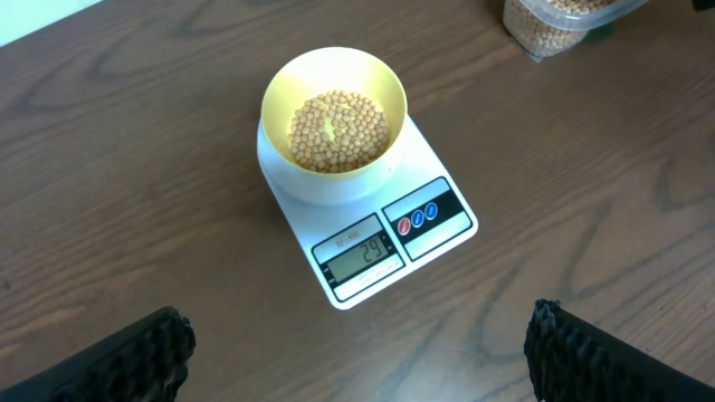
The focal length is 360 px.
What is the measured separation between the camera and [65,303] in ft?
1.103

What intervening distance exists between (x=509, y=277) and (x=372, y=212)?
0.455 ft

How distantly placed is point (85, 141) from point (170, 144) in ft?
0.315

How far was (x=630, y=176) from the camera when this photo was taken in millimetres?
357

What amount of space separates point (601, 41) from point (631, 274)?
0.860ft

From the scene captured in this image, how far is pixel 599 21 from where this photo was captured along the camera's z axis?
336 mm

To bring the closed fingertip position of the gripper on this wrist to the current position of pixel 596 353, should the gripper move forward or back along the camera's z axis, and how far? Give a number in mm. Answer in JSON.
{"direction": "back", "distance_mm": 21}

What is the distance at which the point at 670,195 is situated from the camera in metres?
0.349

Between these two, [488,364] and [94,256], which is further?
[94,256]

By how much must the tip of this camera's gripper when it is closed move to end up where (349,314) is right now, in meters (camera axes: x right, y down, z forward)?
(-0.009, 0.068, 0.230)

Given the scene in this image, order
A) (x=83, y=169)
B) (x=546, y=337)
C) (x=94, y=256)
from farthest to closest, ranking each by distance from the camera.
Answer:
1. (x=83, y=169)
2. (x=94, y=256)
3. (x=546, y=337)

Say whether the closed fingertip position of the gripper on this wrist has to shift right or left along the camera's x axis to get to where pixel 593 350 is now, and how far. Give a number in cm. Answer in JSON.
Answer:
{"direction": "right", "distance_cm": 5.0}

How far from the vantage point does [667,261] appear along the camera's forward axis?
1.083 feet

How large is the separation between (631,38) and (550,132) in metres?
0.163

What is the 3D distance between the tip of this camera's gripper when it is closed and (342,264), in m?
0.227

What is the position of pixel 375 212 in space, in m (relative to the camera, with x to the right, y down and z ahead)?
(0.014, 0.010, 0.331)

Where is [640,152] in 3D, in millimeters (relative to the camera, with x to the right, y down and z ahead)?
(284, -50, 365)

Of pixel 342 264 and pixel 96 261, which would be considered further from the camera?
pixel 96 261

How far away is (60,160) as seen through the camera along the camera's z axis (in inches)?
15.11

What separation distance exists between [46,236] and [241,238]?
0.199 m

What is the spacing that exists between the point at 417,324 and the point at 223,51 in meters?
0.366

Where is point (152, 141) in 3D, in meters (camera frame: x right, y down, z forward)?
(-0.224, -0.065, 0.387)

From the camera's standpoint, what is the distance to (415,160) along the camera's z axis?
345 millimetres

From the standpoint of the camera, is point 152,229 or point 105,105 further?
point 105,105

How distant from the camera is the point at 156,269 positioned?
34.3cm

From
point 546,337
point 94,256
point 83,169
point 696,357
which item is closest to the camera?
point 546,337

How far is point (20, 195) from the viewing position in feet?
1.221
